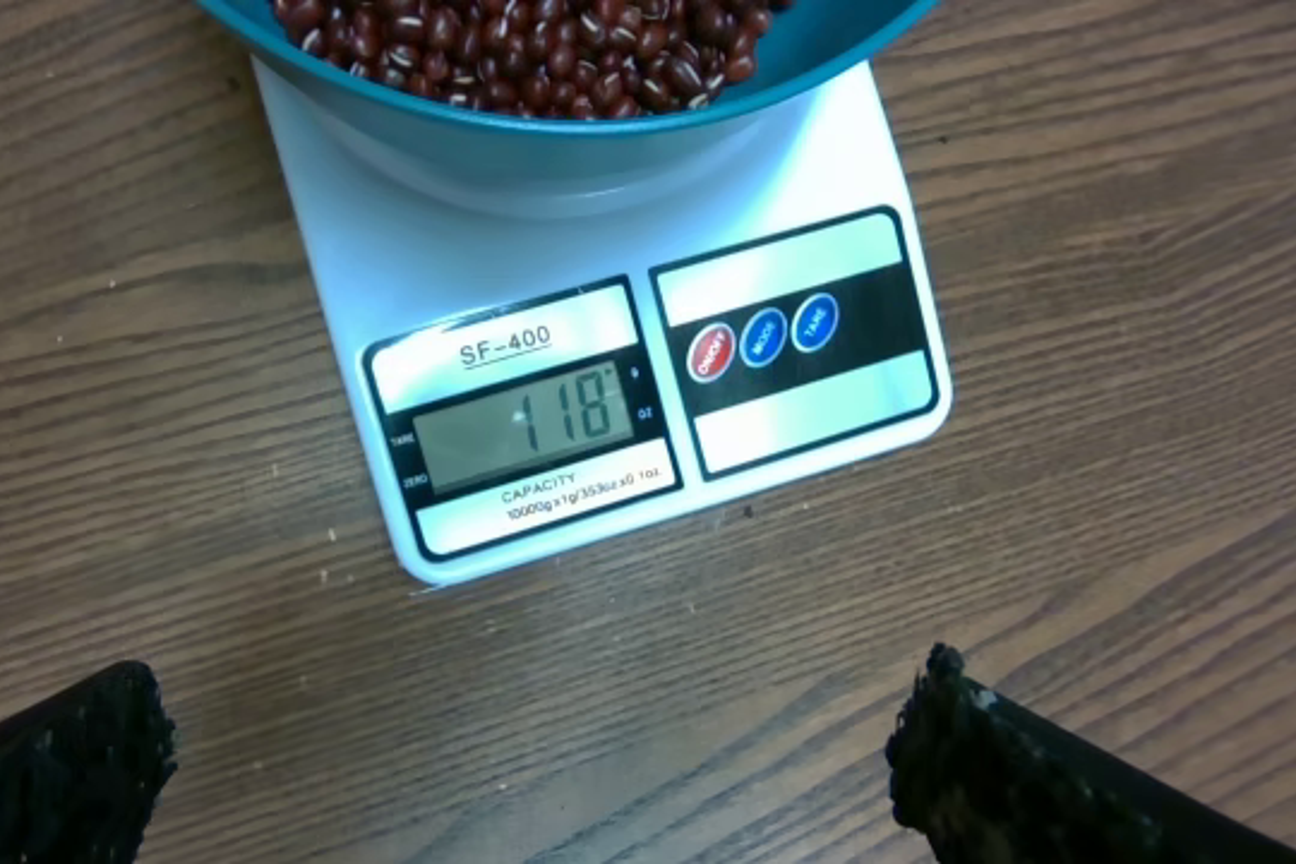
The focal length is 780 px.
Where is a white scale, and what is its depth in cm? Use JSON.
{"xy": [634, 351], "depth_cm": 19.6}
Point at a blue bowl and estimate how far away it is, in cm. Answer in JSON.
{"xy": [442, 128], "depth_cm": 11.5}
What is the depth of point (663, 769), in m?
0.211
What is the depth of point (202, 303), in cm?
20.6
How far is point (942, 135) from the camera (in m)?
0.227
